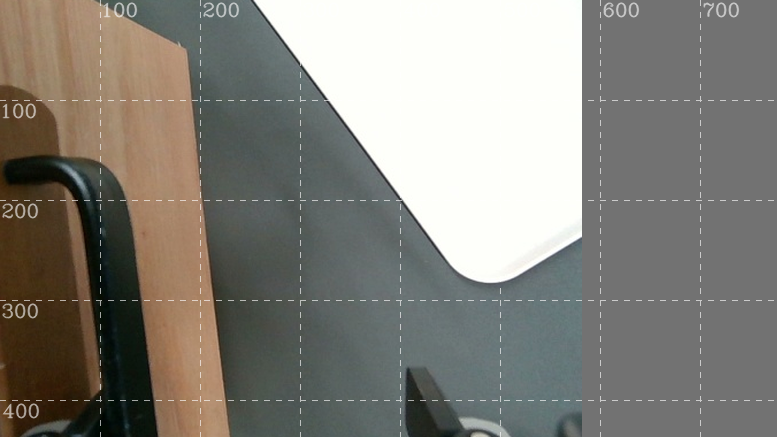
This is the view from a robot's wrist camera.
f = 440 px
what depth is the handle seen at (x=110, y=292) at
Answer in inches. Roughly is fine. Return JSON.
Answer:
{"value_in": 5}
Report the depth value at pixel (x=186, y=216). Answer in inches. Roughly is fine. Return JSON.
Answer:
{"value_in": 9}
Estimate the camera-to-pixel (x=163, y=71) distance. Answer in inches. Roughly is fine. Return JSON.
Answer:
{"value_in": 9}
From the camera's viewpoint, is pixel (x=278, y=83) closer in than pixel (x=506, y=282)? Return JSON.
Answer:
{"value": false}
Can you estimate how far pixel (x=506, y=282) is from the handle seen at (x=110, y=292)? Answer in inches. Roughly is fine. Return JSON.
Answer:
{"value_in": 12}
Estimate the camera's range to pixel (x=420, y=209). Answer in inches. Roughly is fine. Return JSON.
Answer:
{"value_in": 14}
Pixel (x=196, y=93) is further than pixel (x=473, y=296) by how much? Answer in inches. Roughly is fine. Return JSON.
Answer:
{"value_in": 3}
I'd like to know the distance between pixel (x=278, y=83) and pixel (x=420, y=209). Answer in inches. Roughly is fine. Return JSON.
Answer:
{"value_in": 6}
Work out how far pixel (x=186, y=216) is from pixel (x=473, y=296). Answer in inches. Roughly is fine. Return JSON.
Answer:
{"value_in": 9}
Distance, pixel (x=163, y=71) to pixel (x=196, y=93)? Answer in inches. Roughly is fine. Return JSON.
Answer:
{"value_in": 8}
